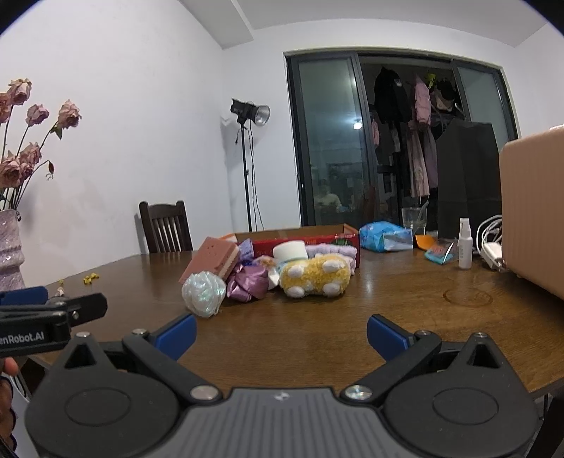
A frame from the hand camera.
the white foam cylinder at pixel (290, 251) camera depth:
45.3 centimeters
distance from camera to the spot at (177, 304):
38.3 centimeters
camera range to the purple satin scrunchie at pixel (247, 284):
37.4 centimeters
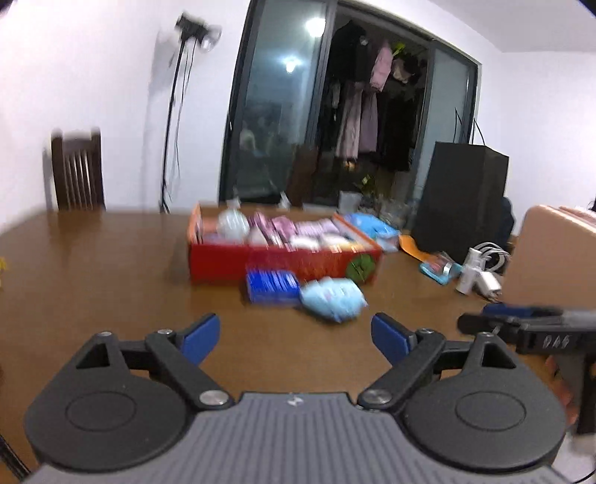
the light blue soft packet at pixel (333, 297) camera depth:
36.1 centimeters
distance from camera to the dark blue pack at pixel (273, 286):
38.4 centimeters
camera range to the white bottle at pixel (470, 271):
48.9 centimeters
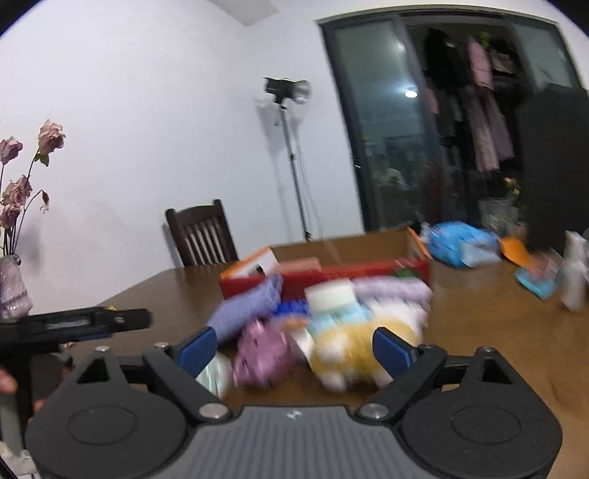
the yellow plush at pixel (353, 342) camera depth:
22.5 centimeters
distance from camera to the spot at (313, 223):
201.9 centimeters
camera range to the spot at (173, 305):
55.8 centimeters
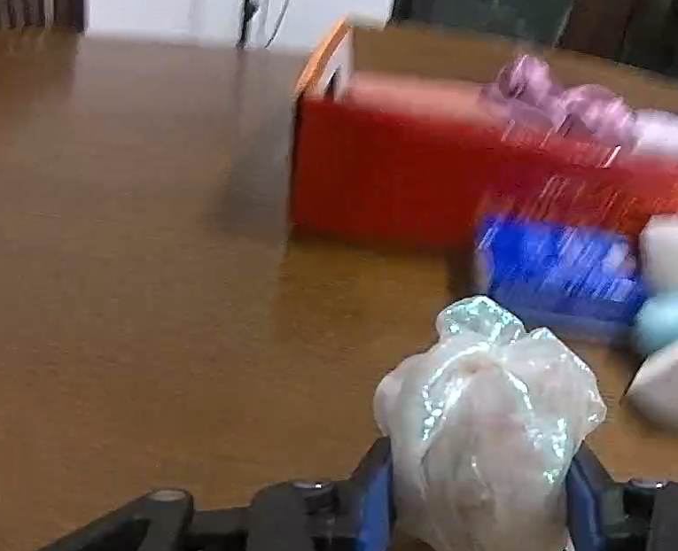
the wooden table at pixel (44, 252) camera depth:
28.0 centimeters
distance from camera to the spot at (352, 322):
26.0 centimeters
camera range to the spot at (264, 225):
31.9 centimeters
